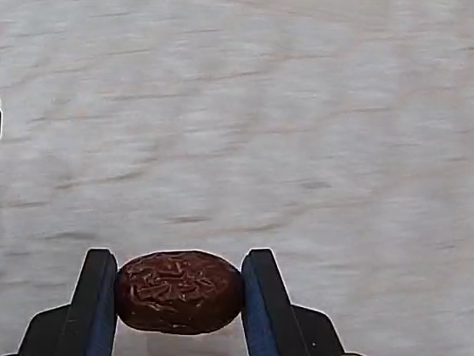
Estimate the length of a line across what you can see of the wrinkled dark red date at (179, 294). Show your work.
Real size ≈ 1.8 cm
Edges: (179, 251), (179, 333)
Apparent size = 333 − 251 = 82 px
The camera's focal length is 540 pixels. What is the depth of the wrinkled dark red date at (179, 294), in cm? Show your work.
Distance from the camera = focal length × real size / apparent size = 540 × 1.8 / 82 = 11.9 cm
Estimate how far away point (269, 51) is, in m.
0.24
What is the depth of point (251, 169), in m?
0.19
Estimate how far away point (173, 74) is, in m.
0.24
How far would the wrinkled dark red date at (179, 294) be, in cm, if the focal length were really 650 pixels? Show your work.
Distance from the camera = focal length × real size / apparent size = 650 × 1.8 / 82 = 14.3 cm
